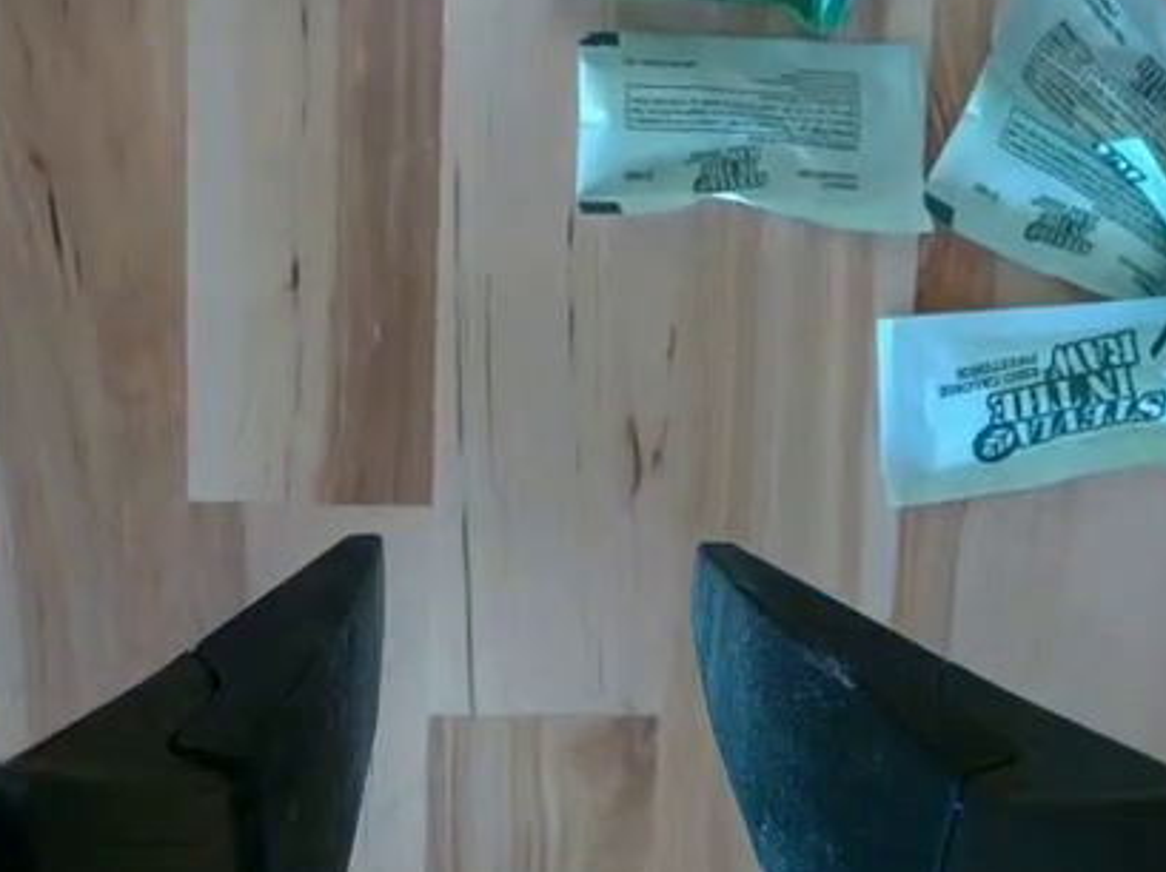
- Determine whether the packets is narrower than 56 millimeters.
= Yes.
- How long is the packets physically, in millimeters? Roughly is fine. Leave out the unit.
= 63
